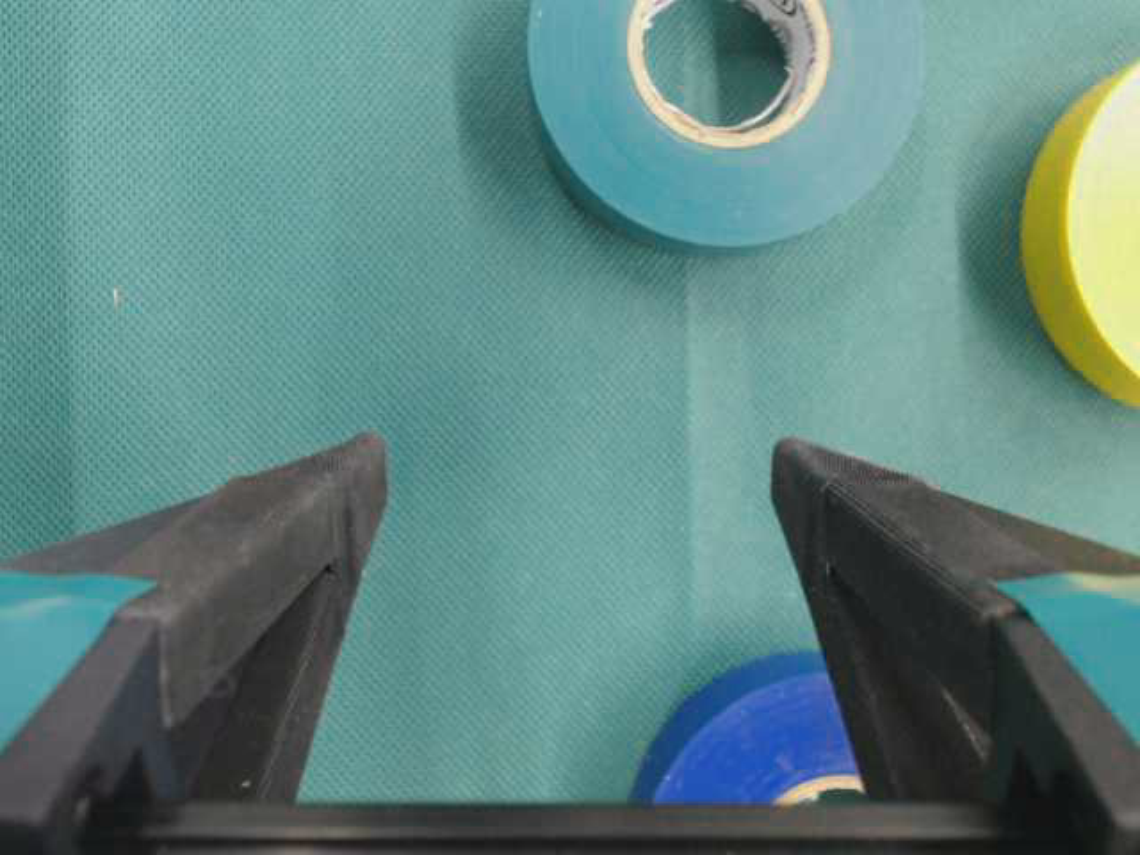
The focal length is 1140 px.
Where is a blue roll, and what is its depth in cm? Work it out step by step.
Pixel: (679, 182)
Edges: (544, 125), (911, 125)
Size in the image = 911 − 544 = 367 px
Actual size ≈ 6.8 cm
Depth = focal length × actual size ÷ size in the image = 1140 × 6.8 ÷ 367 = 21.1 cm
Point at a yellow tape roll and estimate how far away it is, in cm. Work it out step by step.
Pixel: (1082, 203)
Edges: (1081, 100), (1081, 371)
Size in the image = 371 − 100 = 271 px
Actual size ≈ 5.3 cm
Depth = focal length × actual size ÷ size in the image = 1140 × 5.3 ÷ 271 = 22.3 cm
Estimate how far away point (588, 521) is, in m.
0.221
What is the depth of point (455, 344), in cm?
21.9
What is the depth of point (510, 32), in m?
0.220
